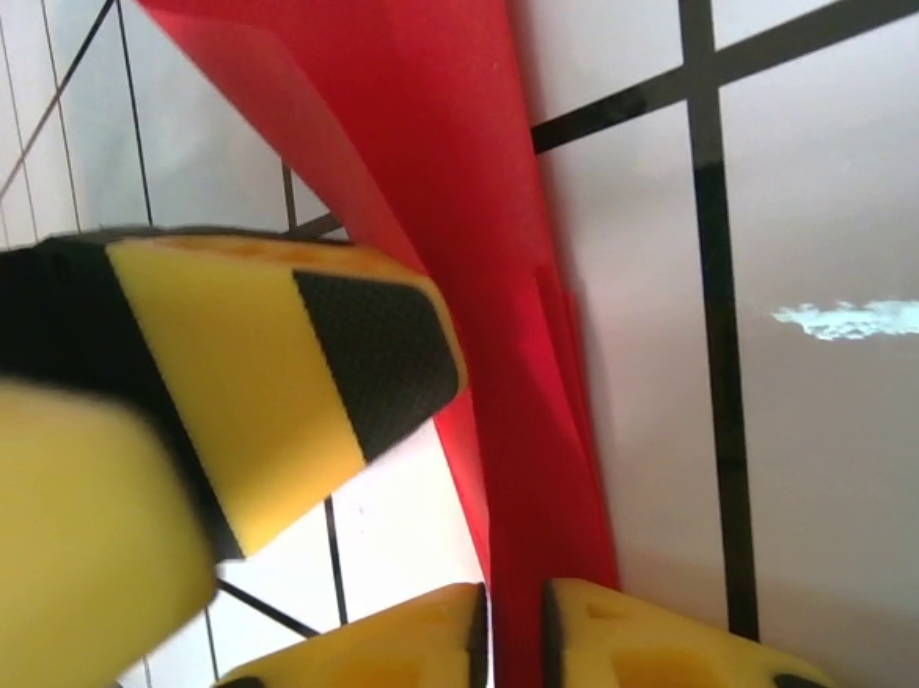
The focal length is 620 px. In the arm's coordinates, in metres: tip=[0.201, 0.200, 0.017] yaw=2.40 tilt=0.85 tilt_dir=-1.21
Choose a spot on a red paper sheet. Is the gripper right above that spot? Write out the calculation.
Red paper sheet: at (388, 101)
Spot straight below the gripper: (522, 609)
Error right in the picture ≈ -0.018 m
Error up in the picture ≈ 0.077 m
Picture right, in the arm's axes = (cos(yaw), sin(yaw)) = (cos(2.40), sin(2.40)) = (-0.737, 0.675)
Picture up, in the arm's axes = (-sin(yaw), cos(yaw)) = (-0.675, -0.737)
Move = error right · picture right + error up · picture up = -0.018 · (-0.737, 0.675) + 0.077 · (-0.675, -0.737) = (-0.039, -0.069) m
New position = tip + move = (0.201, 0.200) + (-0.039, -0.069) = (0.162, 0.131) m
Length of the move = √((-0.039)² + (-0.069)²) = 0.079 m
Lined up (within 0.02 m)? 0.079 ≥ 0.02, so no
